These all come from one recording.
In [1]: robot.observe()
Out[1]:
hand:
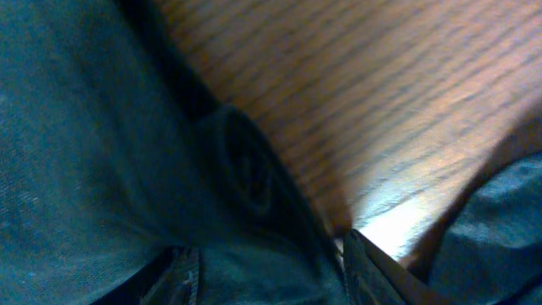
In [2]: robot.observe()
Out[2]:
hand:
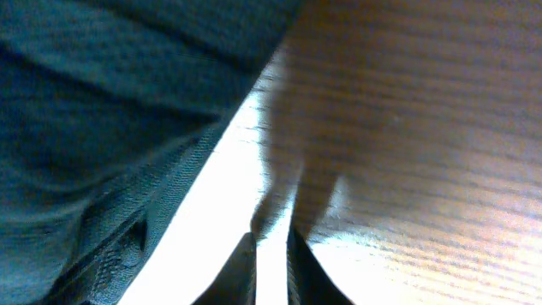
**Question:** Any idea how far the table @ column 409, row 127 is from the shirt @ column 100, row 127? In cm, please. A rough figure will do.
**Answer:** 9 cm

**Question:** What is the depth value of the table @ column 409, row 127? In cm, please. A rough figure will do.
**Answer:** 7 cm

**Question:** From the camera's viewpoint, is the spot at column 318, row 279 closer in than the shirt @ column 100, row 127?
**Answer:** Yes

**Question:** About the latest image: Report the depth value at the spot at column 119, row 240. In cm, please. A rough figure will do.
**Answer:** 10 cm

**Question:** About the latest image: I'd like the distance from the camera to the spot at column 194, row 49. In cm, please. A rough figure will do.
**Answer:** 7 cm

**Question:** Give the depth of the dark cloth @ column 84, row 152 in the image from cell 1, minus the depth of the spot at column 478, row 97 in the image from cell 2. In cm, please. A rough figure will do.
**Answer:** 2 cm

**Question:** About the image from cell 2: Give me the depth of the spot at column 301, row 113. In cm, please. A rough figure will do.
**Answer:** 7 cm

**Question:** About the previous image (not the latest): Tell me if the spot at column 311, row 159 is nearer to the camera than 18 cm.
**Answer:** Yes

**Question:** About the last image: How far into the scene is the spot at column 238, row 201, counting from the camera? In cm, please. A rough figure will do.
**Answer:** 9 cm

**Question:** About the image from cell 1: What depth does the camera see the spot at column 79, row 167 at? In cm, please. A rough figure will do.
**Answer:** 9 cm

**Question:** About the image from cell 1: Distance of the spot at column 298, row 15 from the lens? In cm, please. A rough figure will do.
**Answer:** 8 cm

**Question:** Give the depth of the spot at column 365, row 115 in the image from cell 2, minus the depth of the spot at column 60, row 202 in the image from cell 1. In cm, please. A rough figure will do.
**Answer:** -2 cm

